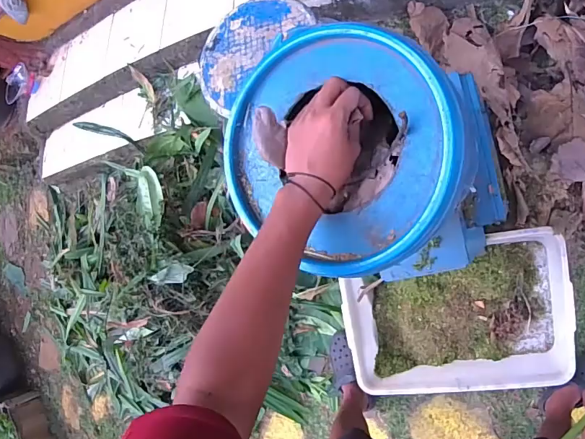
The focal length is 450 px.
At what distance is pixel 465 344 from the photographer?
47.38 inches

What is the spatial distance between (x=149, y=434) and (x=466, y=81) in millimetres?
804

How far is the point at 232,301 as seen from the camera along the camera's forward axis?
0.41 m

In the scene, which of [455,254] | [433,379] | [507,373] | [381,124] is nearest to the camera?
[381,124]

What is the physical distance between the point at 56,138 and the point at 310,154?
6.254ft

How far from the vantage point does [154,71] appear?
1.58 metres

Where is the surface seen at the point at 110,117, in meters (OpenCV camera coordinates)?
(-0.791, -0.437, 1.748)

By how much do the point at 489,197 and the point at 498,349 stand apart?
1.992 ft

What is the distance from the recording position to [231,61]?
1.04 m

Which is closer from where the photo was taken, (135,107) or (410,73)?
(410,73)

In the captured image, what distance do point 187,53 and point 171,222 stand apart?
59.7cm

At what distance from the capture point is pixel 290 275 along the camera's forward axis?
466mm

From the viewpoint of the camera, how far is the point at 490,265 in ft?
3.55

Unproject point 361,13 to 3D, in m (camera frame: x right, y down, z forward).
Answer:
(0.179, -0.644, 1.271)

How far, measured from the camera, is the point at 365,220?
0.52 meters

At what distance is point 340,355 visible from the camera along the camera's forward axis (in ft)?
4.46

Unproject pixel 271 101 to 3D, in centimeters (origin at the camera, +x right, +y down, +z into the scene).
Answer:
(-3.1, -15.2, 56.6)

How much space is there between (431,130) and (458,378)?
90.9 cm

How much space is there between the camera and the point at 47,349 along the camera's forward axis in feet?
7.46

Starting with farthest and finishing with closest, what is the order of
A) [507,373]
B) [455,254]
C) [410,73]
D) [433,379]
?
[433,379] → [507,373] → [455,254] → [410,73]

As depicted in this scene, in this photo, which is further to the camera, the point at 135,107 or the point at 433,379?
the point at 135,107

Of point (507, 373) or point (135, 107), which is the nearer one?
point (507, 373)

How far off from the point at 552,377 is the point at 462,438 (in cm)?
43.1
